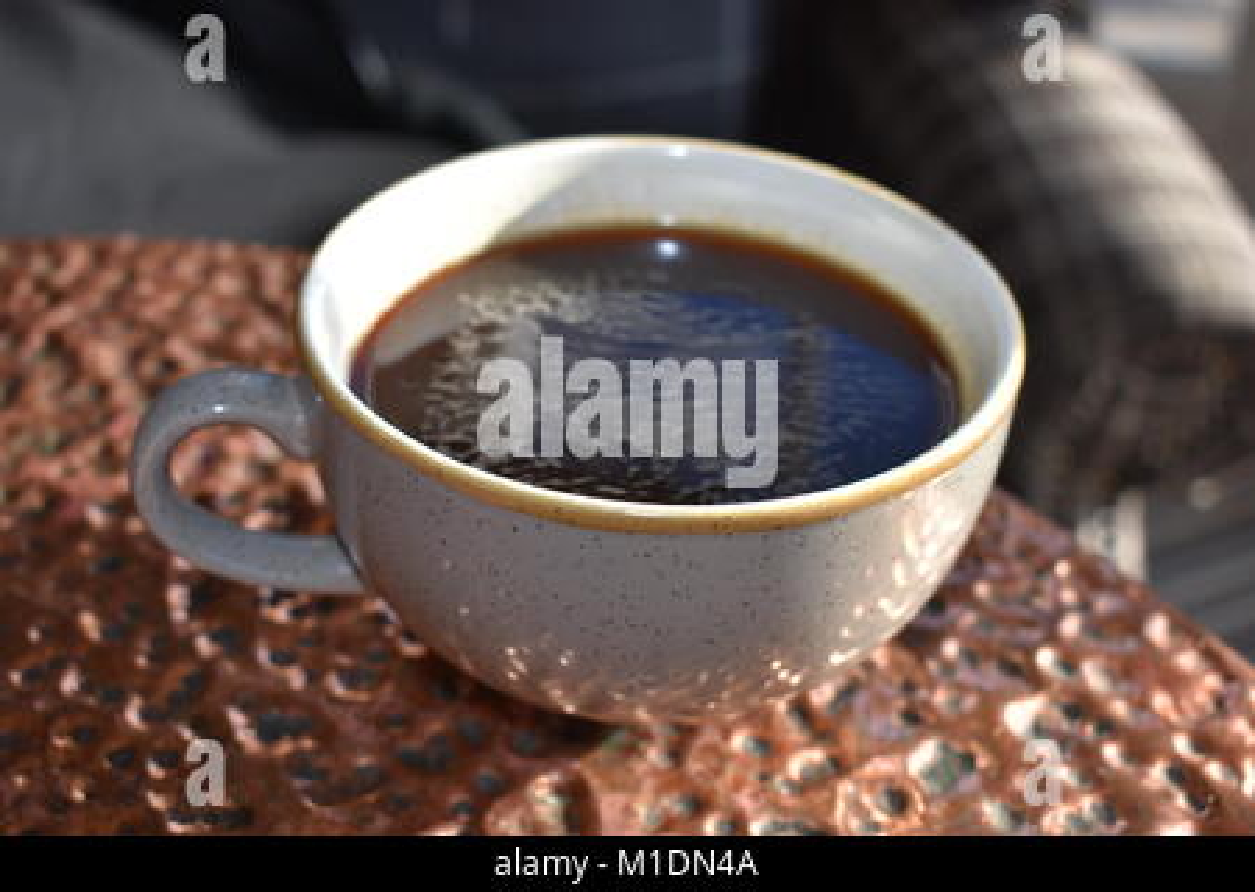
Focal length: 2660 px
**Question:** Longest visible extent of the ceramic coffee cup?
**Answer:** 130mm

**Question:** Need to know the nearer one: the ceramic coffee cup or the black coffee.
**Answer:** The ceramic coffee cup

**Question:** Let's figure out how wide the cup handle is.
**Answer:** 29mm

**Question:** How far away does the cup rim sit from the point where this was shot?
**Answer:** 371mm

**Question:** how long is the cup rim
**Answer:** 99mm

